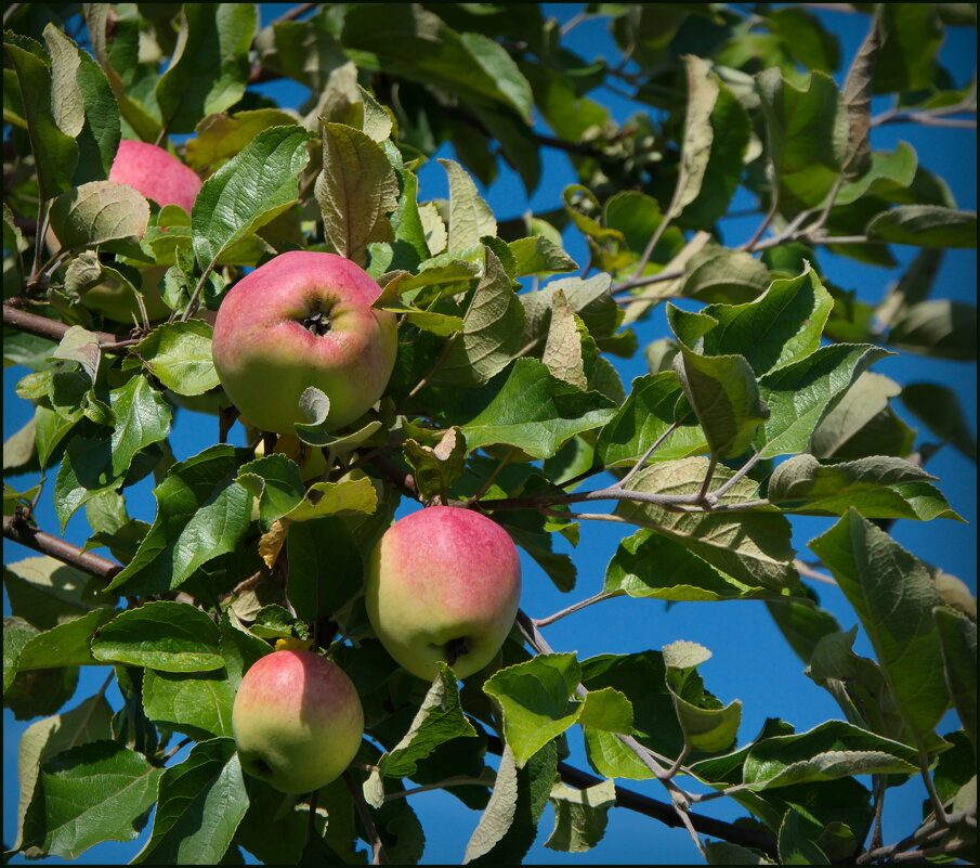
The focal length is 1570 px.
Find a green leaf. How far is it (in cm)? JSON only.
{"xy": [890, 613], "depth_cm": 60.3}
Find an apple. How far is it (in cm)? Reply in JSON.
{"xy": [302, 339], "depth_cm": 60.2}
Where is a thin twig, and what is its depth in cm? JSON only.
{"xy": [367, 821], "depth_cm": 65.2}
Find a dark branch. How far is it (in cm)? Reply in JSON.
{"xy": [661, 807], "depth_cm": 67.1}
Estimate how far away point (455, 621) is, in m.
0.603
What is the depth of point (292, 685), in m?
0.596
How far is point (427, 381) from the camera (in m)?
0.674
